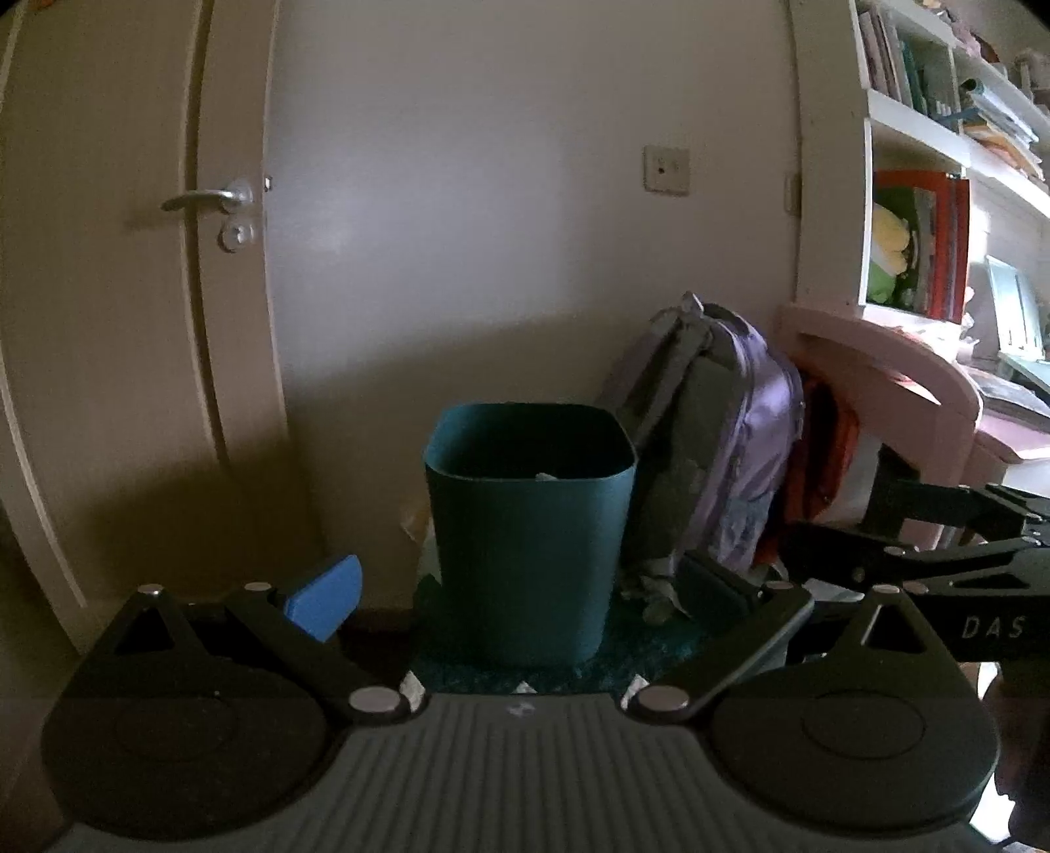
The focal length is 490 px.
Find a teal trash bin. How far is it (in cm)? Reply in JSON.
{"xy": [528, 525], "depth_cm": 47.1}
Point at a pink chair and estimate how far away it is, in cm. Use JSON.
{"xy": [905, 399], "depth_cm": 53.4}
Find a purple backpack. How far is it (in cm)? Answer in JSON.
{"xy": [728, 452], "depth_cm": 60.7}
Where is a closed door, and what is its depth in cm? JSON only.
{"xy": [130, 328], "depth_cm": 61.7}
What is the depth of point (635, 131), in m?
0.727
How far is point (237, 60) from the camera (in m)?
0.506
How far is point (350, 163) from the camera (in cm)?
70.6
